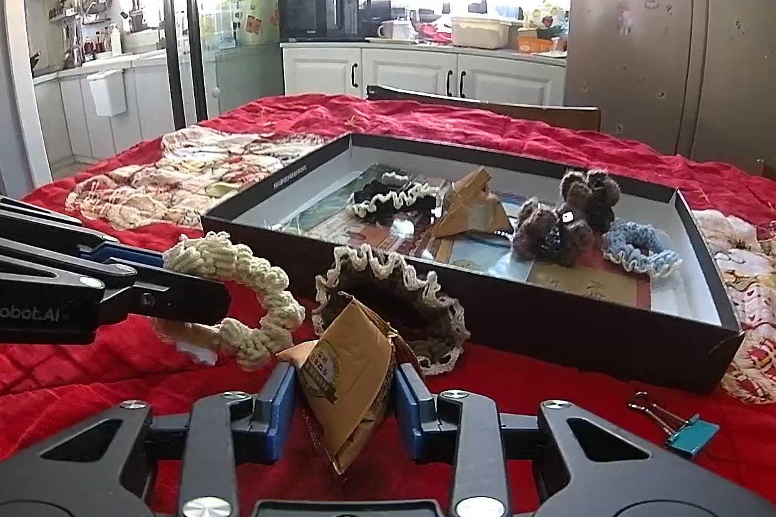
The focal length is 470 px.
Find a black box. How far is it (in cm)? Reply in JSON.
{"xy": [567, 324], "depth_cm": 20.4}
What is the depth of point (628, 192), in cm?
34.7
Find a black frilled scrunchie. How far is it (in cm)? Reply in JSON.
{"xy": [392, 196], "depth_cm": 33.2}
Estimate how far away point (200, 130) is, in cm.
61.8
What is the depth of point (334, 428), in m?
0.127
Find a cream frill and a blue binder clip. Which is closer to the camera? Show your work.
Cream frill: at (392, 300), depth ~ 22.6 cm
Blue binder clip: at (680, 428), depth ~ 16.1 cm
Depths: 16.1 < 22.6
Answer: blue binder clip
